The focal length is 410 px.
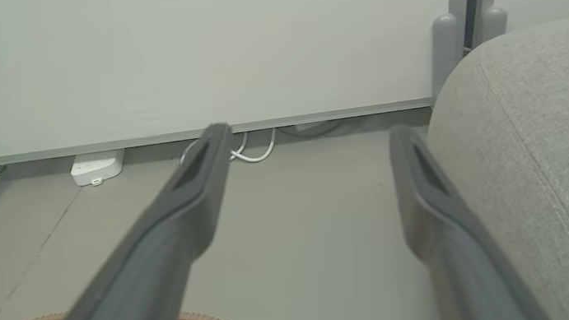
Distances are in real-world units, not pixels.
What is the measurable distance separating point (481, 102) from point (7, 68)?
780 millimetres

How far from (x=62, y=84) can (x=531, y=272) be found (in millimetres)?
779

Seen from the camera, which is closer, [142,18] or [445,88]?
[445,88]

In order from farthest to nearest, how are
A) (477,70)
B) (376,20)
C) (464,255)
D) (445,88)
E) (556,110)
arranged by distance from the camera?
1. (376,20)
2. (445,88)
3. (477,70)
4. (556,110)
5. (464,255)

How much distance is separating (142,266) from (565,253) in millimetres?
217

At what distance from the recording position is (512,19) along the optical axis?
2.029ft

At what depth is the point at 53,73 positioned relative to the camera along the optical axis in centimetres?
72.9

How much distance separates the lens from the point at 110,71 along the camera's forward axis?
72.1 cm

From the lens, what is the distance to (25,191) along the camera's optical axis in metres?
0.90

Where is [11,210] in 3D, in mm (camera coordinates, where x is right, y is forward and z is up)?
(-555, 862, -100)

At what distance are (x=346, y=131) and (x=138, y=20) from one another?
1.438 feet

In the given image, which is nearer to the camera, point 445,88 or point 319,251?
point 445,88

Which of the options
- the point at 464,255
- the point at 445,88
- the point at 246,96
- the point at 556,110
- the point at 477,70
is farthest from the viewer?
the point at 246,96

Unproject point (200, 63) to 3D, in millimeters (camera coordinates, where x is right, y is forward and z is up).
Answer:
(-147, 702, 169)

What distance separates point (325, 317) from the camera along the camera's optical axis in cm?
55.4

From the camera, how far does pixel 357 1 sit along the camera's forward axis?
61.1 centimetres

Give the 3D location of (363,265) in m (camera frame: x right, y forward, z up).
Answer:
(0.115, 0.597, -0.152)

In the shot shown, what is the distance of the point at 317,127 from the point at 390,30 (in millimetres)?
280

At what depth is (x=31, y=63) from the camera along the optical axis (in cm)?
71.7

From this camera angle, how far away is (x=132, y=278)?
0.07 meters

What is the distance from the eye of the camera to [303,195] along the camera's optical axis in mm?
722

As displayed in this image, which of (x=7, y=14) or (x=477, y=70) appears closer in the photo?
(x=477, y=70)

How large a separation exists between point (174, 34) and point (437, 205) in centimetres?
66.5
